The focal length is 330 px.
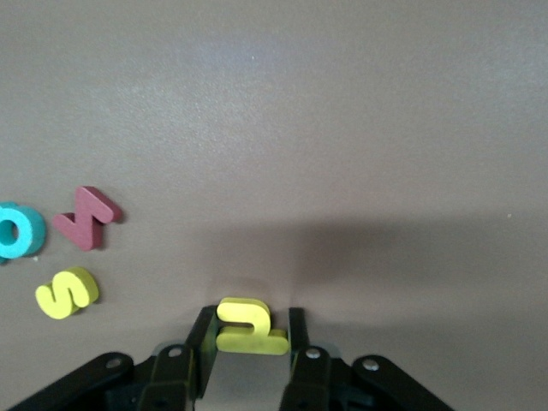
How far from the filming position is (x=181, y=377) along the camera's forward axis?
0.103 meters

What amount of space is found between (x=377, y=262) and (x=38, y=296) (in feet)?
0.523

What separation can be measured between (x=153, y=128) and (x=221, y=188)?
0.137 ft

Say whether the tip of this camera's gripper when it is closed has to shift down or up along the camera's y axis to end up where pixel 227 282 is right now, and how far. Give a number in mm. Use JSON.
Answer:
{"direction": "up", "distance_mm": 24}

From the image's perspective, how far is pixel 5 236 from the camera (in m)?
0.154

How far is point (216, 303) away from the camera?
157mm

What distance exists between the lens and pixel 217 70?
14.8cm

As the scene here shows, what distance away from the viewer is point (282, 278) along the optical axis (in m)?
0.155

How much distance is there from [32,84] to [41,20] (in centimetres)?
2.9

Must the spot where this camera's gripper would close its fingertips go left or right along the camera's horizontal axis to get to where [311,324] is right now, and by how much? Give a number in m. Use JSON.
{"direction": "right", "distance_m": 0.027}

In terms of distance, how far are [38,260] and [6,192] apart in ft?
0.118

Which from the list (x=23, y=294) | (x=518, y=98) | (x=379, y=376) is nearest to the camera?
(x=379, y=376)

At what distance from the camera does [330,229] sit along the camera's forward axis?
0.152 metres

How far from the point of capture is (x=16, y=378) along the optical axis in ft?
0.548

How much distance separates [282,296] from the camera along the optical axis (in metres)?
0.155

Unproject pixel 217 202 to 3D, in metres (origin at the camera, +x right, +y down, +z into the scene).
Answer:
(-0.027, -0.002, 0.153)

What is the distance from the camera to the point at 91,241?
0.493 feet

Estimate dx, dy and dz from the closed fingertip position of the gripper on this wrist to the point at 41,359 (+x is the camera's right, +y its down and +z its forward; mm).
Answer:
(-107, 17, 2)

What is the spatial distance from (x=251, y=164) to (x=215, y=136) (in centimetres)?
2.1

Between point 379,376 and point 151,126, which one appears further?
point 151,126

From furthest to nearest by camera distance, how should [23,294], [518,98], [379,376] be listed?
[23,294], [518,98], [379,376]

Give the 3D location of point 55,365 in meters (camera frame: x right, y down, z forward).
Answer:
(-0.111, 0.080, 0.165)

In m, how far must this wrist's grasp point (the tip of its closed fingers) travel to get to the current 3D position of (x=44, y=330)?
0.105

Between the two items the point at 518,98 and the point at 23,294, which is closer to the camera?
the point at 518,98

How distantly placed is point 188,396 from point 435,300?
114mm

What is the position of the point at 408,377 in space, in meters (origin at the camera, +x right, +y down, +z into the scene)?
(0.041, 0.053, 0.103)

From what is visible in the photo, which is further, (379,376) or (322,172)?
(322,172)
